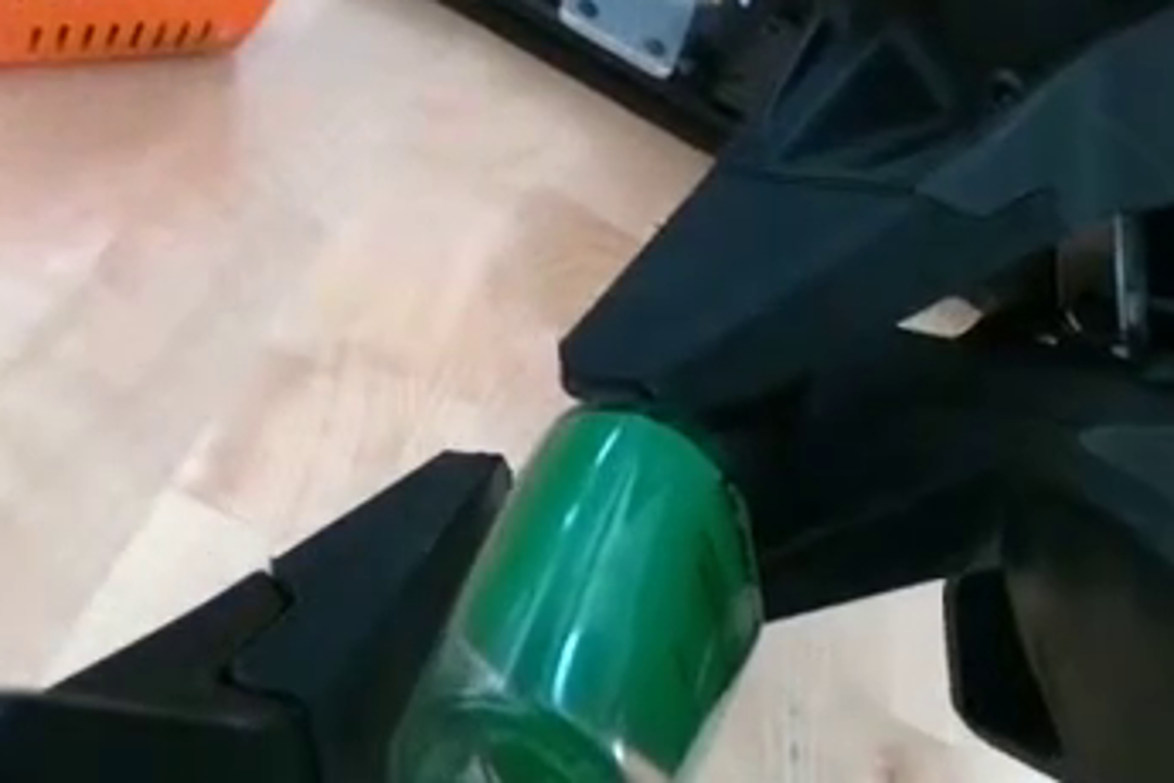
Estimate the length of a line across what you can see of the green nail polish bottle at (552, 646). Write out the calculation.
True span ≈ 1.9 cm
Opposite edges: (457, 600), (705, 720)
Apparent span = √((705 − 457)² + (720 − 600)²) = 276 px
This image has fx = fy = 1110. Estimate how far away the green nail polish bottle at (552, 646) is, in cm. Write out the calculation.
Distance from the camera = focal length × true span / apparent span = 1110 × 1.9 / 276 = 7.6 cm
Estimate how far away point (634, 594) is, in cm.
7.7
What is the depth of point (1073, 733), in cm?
9.0
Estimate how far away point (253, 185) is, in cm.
32.8
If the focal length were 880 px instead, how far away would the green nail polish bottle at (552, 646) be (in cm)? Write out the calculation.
Distance from the camera = focal length × true span / apparent span = 880 × 1.9 / 276 = 6.1 cm
